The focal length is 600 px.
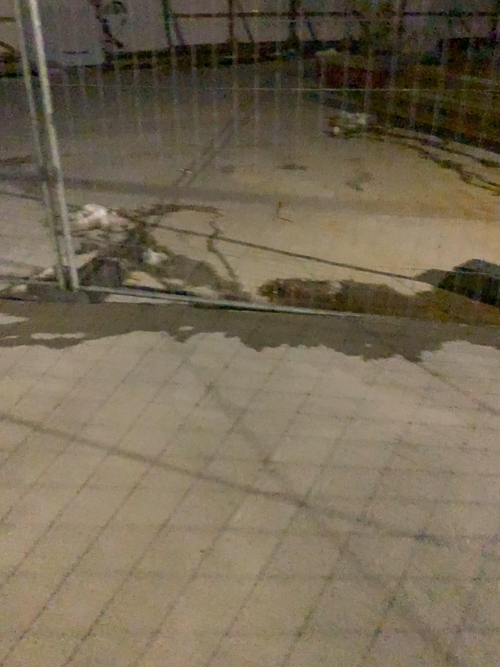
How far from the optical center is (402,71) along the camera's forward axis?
2708 mm

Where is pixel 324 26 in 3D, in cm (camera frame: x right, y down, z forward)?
(34, -140, 269)

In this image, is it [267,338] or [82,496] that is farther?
[267,338]

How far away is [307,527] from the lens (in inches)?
74.8

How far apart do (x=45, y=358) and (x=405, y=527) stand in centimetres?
196

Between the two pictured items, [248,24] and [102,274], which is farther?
[102,274]

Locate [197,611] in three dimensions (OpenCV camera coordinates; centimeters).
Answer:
(-14, 75, 164)

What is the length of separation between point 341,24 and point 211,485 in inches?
82.0

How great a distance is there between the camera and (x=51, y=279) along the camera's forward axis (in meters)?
4.05

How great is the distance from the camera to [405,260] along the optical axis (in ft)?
14.5

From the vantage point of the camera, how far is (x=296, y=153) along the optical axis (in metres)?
3.07

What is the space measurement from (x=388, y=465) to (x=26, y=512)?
1.26 m

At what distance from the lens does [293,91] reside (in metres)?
2.87

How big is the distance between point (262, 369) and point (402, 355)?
2.22ft

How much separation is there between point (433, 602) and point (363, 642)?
24 cm

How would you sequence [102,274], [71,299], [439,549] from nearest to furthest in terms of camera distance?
[439,549]
[71,299]
[102,274]

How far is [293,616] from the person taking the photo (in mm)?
1609

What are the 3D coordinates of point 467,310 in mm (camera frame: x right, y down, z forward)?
(1335, -140, 3664)

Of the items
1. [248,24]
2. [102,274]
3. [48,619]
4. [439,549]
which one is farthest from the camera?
[102,274]

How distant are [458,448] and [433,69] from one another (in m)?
1.68

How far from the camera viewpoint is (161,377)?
277cm

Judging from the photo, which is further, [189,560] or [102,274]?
[102,274]

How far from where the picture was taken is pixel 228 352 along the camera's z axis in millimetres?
2953
